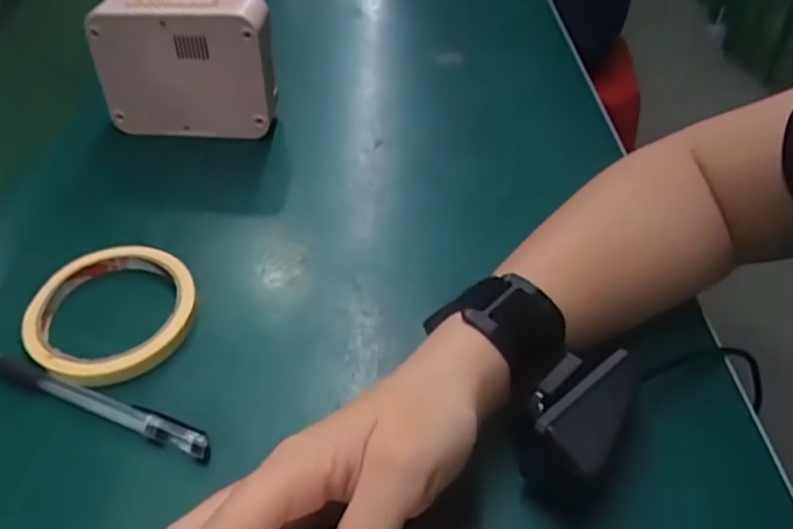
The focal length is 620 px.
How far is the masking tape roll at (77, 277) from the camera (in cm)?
34.6
